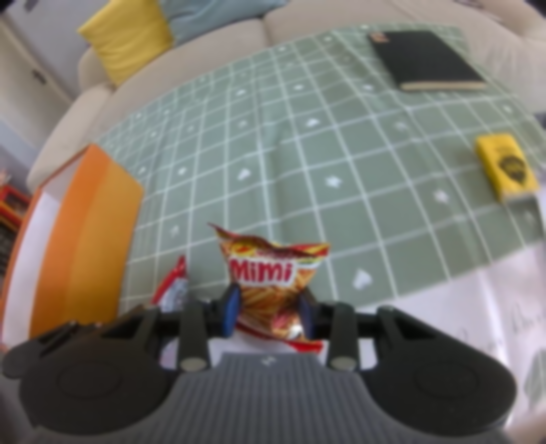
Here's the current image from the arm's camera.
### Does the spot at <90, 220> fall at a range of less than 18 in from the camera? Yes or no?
yes

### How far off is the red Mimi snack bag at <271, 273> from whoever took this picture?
about 5.2 in

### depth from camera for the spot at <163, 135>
about 16.7 in

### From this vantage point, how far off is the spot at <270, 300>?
about 5.2 in

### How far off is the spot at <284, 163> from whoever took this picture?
about 10.9 in

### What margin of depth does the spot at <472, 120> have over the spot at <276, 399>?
about 6.7 in

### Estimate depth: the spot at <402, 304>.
about 6.8 in

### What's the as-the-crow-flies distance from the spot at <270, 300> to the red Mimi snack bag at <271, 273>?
about 0.6 in

